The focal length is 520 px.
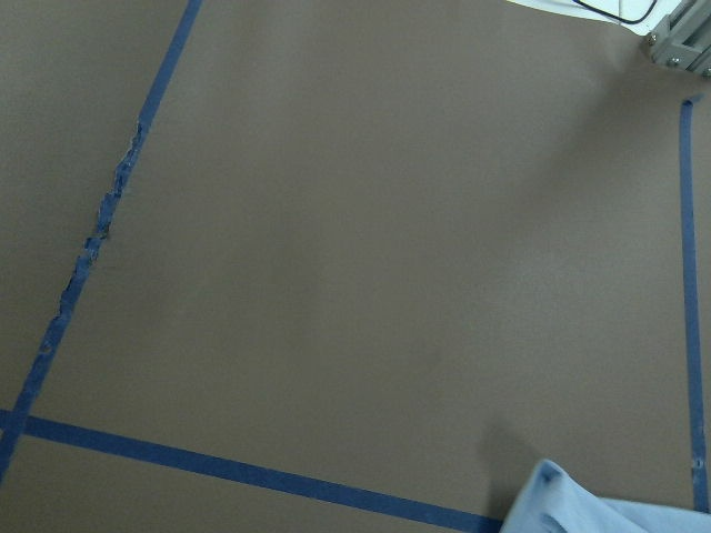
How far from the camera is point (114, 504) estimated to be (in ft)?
0.901

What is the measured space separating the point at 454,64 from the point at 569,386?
0.256m

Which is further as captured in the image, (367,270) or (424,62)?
(424,62)

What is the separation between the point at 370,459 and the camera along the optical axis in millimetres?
298

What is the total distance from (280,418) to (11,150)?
248 millimetres

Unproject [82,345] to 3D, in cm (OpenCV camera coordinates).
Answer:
(-15.9, 4.5, 30.1)

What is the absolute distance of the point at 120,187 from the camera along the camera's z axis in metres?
0.338

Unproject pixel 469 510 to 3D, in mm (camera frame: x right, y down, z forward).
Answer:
(64, 137, 293)

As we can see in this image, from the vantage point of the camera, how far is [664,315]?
0.354m

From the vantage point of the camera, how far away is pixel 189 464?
0.939 ft

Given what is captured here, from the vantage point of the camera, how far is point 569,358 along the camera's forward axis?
1.095 feet

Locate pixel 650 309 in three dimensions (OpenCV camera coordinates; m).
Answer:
(0.202, 0.027, 0.354)

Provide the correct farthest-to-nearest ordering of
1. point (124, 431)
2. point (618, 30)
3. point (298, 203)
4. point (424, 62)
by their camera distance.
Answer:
point (618, 30)
point (424, 62)
point (298, 203)
point (124, 431)

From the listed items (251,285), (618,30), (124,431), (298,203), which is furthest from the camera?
(618,30)

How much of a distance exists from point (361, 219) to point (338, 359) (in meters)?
0.097

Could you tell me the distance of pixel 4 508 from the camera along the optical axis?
0.268 meters

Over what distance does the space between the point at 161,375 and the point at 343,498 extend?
4.95 inches

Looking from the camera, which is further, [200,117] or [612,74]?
[612,74]

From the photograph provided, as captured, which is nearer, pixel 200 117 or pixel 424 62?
pixel 200 117

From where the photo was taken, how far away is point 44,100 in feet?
1.159

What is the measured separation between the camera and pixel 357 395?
0.310 metres

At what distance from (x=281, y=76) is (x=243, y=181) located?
93 mm

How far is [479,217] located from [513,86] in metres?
0.123
